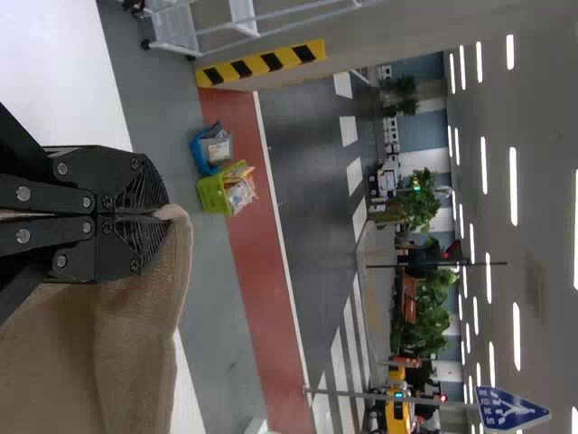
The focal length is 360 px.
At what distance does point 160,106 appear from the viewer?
180.4 centimetres

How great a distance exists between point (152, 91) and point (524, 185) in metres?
5.350

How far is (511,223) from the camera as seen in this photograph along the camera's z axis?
19.684 feet

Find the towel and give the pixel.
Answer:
[135,334]

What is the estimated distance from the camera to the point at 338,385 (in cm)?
468.4

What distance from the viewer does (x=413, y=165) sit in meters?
13.902

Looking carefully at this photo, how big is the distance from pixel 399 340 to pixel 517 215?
5.840 m

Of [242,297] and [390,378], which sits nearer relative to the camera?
[242,297]

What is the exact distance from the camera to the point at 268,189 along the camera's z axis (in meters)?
3.075

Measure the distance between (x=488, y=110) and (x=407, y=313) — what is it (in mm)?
6307

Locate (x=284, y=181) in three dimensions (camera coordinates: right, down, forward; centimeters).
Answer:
(-3.3, -31.4, 346.4)

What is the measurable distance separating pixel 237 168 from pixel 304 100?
8.544 ft

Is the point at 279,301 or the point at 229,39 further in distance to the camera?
the point at 279,301

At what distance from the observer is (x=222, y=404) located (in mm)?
2116

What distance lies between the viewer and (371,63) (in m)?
2.389

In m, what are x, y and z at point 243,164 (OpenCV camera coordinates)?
(-0.279, -0.307, 2.208)

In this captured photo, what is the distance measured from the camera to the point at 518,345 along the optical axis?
19.532 feet

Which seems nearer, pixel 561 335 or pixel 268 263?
pixel 268 263
